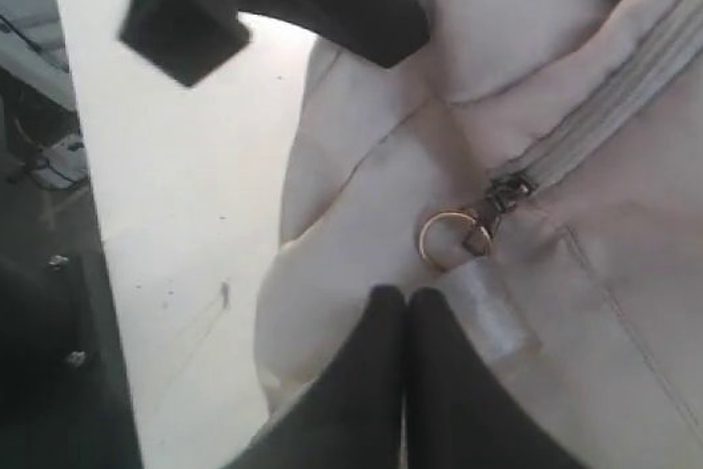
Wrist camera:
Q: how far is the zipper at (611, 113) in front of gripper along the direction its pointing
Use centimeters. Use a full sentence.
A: The approach-axis offset between the TCP and the zipper at (611, 113) is 11.5 centimeters.
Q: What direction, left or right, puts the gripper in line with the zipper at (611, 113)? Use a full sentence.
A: In this image, the zipper at (611, 113) sits on the gripper's right.
